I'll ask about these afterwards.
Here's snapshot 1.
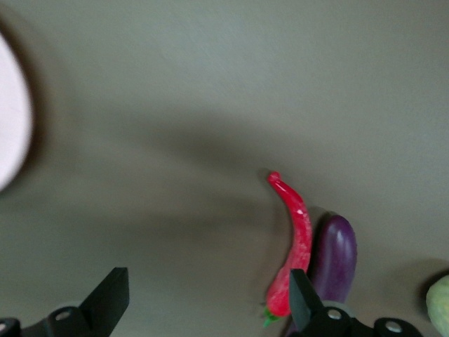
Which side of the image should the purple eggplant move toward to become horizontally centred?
left
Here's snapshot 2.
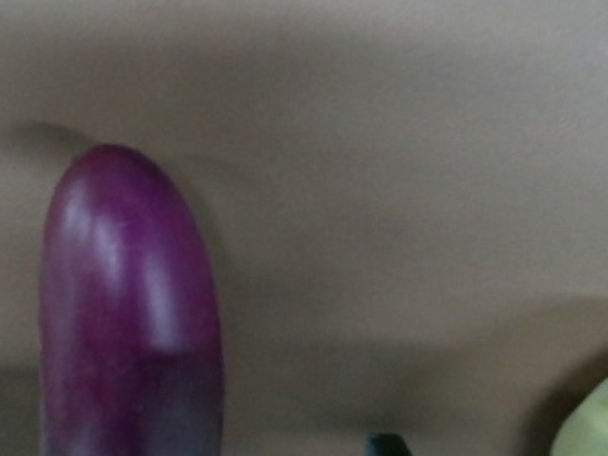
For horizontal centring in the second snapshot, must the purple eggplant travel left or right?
right
